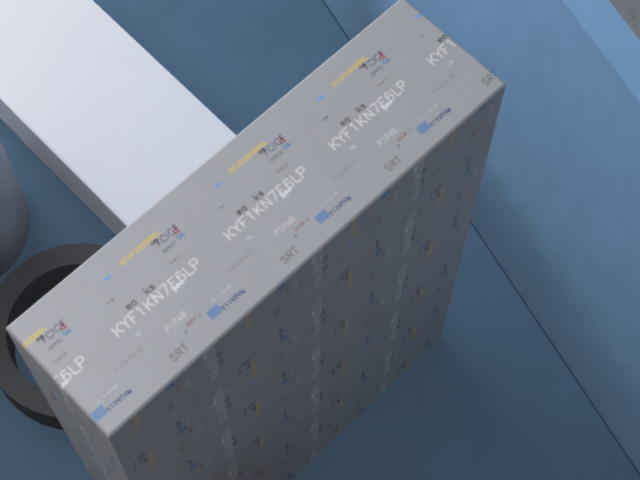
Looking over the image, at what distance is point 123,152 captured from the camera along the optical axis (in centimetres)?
75.9

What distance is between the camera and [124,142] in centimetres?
76.2

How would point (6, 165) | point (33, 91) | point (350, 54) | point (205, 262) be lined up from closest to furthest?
point (205, 262)
point (350, 54)
point (6, 165)
point (33, 91)

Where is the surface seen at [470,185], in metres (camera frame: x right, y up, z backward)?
(0.064, 0.023, -0.572)

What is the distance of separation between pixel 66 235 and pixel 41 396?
10.8cm

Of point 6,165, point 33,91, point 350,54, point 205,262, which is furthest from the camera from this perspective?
point 33,91

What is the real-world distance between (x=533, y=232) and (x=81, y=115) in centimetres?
28.6

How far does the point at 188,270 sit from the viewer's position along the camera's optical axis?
18.64 inches

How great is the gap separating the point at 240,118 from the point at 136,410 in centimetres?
38.5

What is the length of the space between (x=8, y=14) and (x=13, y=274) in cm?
16.2

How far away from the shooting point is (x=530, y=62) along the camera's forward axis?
2.388ft

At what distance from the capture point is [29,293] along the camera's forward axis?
2.459ft

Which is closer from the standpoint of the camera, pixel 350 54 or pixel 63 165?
pixel 350 54

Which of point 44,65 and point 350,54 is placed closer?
point 350,54

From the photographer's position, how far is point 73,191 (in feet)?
2.592

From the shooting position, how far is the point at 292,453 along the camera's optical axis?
2.222ft

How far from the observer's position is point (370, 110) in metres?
0.501

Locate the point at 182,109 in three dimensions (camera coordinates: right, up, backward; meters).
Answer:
(-0.079, 0.075, -0.771)

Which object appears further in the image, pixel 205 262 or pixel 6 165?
pixel 6 165

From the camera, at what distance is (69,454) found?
72.7 cm

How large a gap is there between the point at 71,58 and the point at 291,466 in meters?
0.273

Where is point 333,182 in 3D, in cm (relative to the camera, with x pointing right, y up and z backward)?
(0.5, 2.1, -48.8)

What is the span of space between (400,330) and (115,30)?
0.869ft
